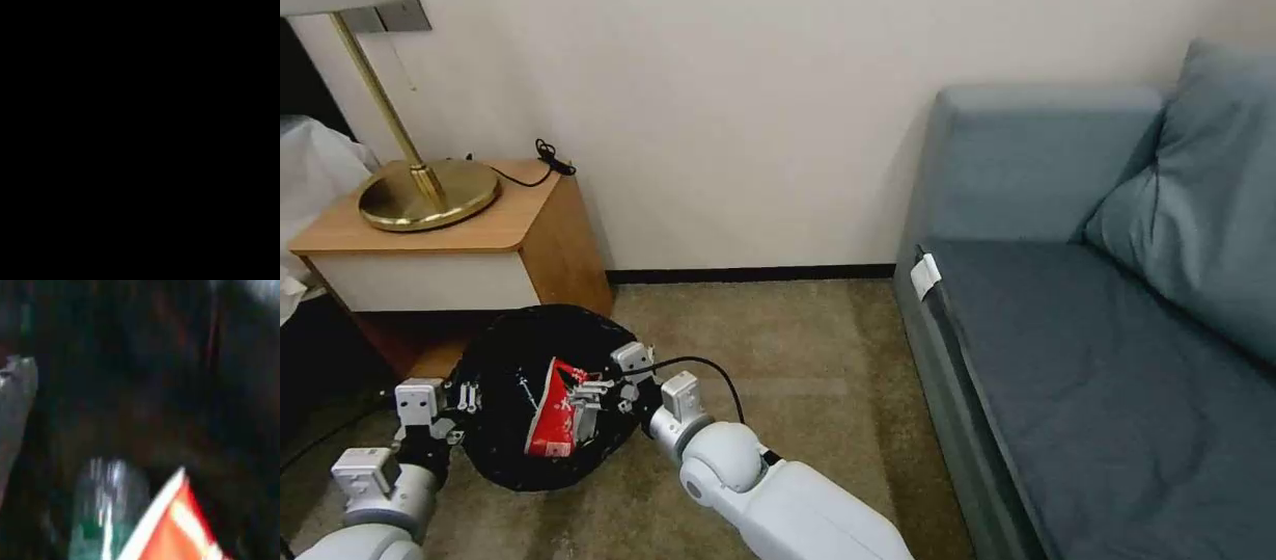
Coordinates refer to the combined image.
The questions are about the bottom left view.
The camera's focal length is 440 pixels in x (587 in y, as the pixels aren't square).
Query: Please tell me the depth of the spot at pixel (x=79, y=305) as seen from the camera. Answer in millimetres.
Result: About 237 mm
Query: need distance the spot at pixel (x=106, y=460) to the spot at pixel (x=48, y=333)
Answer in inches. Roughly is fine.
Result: About 3 in
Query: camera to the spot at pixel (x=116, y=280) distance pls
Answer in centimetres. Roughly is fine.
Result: About 22 cm
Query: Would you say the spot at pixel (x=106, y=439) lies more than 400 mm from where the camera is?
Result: No
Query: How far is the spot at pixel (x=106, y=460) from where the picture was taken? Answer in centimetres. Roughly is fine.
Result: About 30 cm
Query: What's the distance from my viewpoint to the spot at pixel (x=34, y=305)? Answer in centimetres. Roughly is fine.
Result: About 24 cm
